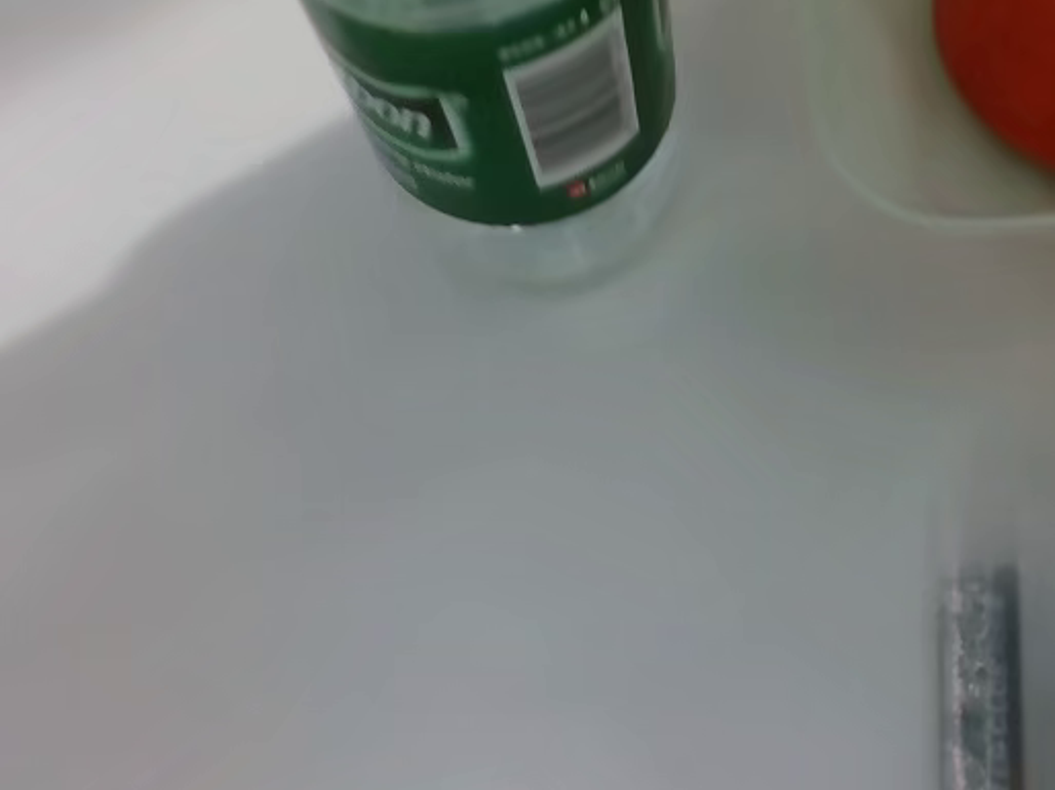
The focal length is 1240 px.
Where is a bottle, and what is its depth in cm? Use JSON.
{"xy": [514, 89], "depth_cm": 18.8}
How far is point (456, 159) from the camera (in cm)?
20.4
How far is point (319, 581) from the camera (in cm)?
23.6
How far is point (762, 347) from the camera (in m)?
0.24
